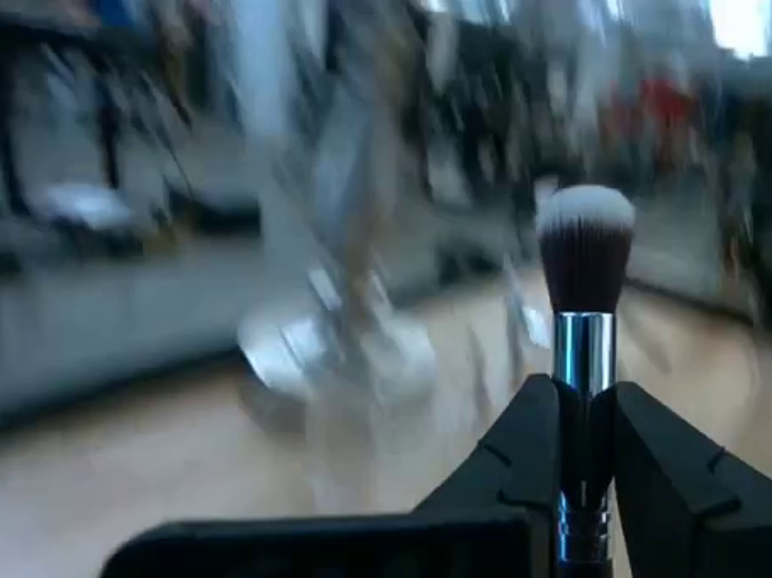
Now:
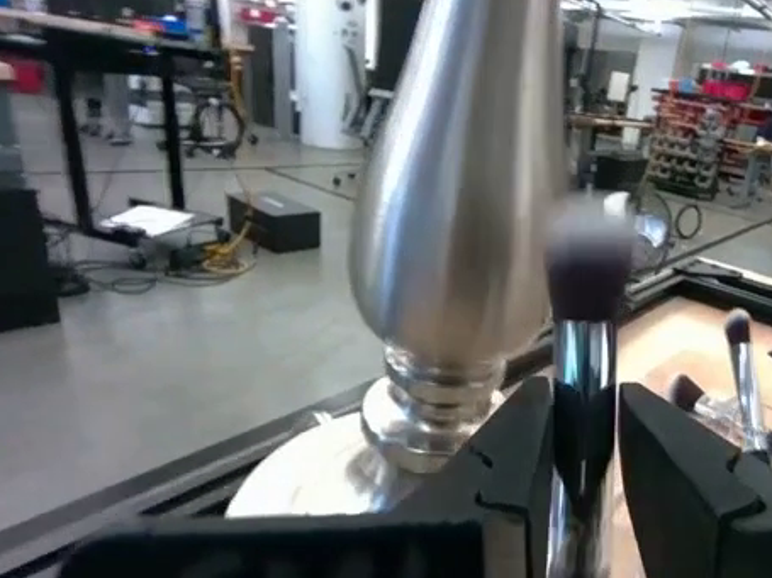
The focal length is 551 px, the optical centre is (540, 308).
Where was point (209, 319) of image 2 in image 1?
[151, 300]
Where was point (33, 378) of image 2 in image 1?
out of view
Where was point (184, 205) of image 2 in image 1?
[120, 189]
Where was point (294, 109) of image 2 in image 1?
[233, 94]
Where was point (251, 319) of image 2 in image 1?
[194, 301]
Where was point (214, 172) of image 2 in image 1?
[153, 160]
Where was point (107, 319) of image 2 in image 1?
[45, 299]
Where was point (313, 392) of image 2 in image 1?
hidden
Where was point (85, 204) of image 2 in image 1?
[14, 184]
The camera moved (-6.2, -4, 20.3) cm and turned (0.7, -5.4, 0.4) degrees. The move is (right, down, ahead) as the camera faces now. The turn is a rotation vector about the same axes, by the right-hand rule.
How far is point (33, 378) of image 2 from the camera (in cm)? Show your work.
Same point in image 1: out of view, so can't triangulate
Depth ≈ 165.3 cm
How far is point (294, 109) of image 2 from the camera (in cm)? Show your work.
Same point in image 1: (233, 94)
Lens distortion: small
Corrected for the turn = (233, 94) rotated by (-0.7, 5.4, -0.4) degrees = (298, 113)
Parallax in x = 298 - 294 = 4 px, too small to triangulate
Depth ≈ 503.3 cm
